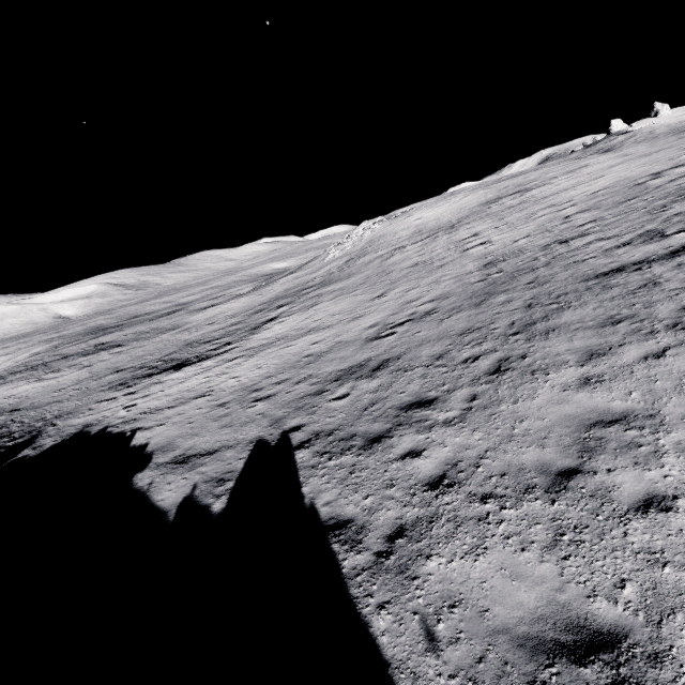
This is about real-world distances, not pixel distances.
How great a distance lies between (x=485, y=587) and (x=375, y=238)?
3885 centimetres

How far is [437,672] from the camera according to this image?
4180 mm

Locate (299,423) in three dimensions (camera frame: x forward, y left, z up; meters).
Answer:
(10.85, 1.37, -2.56)

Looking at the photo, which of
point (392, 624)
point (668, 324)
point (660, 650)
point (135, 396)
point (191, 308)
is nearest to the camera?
point (660, 650)

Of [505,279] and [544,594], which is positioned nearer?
[544,594]

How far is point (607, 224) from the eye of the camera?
16141 millimetres

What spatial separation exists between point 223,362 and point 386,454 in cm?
1469

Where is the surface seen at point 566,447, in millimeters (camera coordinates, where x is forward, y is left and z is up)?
(6508, -4261, -2003)

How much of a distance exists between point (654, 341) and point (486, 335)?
4247mm

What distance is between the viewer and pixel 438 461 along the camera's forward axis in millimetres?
7359

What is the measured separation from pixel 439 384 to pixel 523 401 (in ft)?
7.94

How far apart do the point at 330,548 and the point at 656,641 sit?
451 cm

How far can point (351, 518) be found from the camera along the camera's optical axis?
677 cm

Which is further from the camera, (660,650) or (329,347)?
(329,347)

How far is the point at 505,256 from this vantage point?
58.9 feet

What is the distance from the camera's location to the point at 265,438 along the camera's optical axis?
10664mm

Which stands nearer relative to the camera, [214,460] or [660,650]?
[660,650]

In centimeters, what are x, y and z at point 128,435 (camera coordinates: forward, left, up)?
(1434, 894, -388)

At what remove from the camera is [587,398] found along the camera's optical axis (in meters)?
7.40

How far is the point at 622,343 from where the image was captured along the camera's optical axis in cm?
853

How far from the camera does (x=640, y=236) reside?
44.6 feet

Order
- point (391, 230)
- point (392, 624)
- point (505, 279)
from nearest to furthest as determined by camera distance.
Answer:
point (392, 624)
point (505, 279)
point (391, 230)

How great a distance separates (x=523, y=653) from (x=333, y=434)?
615 cm
